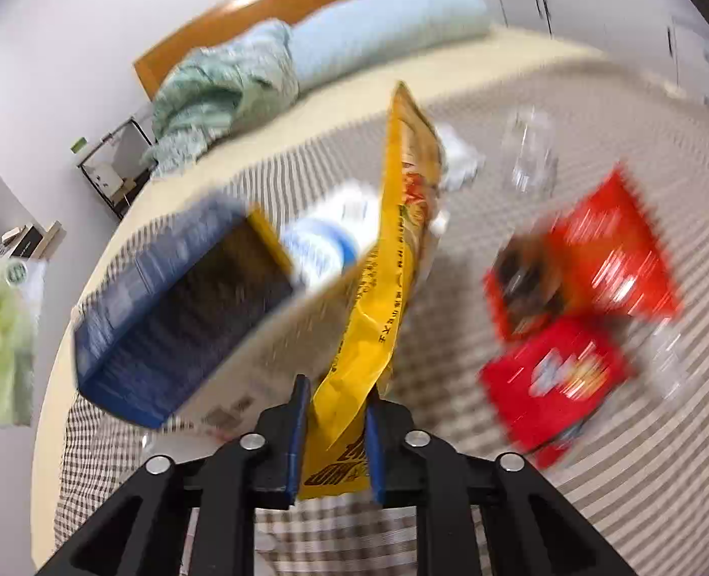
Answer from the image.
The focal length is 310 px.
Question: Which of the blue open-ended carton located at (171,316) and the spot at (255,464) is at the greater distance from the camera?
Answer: The blue open-ended carton located at (171,316).

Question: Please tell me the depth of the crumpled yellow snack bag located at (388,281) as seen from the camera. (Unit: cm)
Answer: About 10.9cm.

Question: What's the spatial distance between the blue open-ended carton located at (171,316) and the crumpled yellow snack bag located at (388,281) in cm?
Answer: About 11.5cm.

